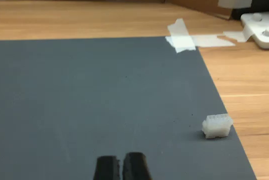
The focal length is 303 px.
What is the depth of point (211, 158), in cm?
30.8
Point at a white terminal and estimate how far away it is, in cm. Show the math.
Position in the image: (216, 126)
Edge pixels: (202, 127), (232, 124)
Apparent span = √((232 − 202)² + (127 − 124)²) = 30 px
Actual span ≈ 3.1 cm
Depth = focal length × actual span / apparent span = 303 × 3.1 / 30 = 31.3 cm
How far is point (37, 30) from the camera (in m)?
0.492
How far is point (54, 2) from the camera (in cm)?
56.8
